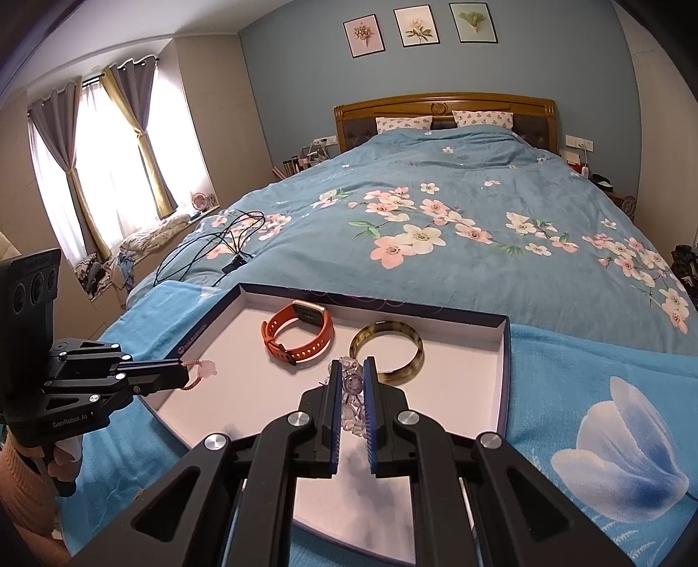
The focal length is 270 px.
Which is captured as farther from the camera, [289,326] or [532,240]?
[532,240]

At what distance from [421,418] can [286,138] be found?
291.2 centimetres

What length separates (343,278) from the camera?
45.3 cm

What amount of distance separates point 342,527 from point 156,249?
7.479 ft

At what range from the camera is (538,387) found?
0.524ft

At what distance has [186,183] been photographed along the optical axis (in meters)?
2.04

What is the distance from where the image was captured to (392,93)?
1.65 metres

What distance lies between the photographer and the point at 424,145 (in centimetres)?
139.9

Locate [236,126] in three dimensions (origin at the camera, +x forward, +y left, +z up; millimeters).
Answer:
(2058, 1125, 1740)

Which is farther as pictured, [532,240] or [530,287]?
[532,240]

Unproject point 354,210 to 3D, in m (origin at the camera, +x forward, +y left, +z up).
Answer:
(0.598, -0.009, 0.214)

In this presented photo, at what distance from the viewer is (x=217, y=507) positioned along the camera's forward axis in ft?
0.16

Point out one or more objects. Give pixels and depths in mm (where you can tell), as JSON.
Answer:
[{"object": "orange smartwatch", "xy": [299, 336], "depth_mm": 261}, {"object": "mottled bangle", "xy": [387, 352]}, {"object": "pale flower charm", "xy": [205, 369], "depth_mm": 167}, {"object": "white floor", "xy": [480, 393], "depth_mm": 175}, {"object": "clear bead bracelet", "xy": [354, 397]}]

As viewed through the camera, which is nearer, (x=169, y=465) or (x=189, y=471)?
(x=189, y=471)

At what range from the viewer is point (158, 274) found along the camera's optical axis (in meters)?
0.79

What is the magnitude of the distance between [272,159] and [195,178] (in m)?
0.89

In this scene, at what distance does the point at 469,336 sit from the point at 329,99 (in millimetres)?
2501

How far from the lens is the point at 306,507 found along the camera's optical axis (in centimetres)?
13.3
